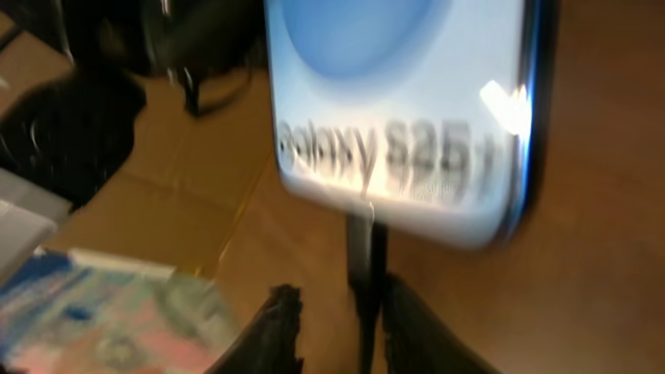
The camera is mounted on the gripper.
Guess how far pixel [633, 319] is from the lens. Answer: 10.5 inches
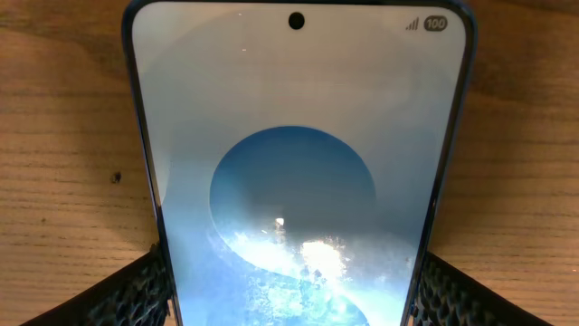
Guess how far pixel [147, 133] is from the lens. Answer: 2.8 inches
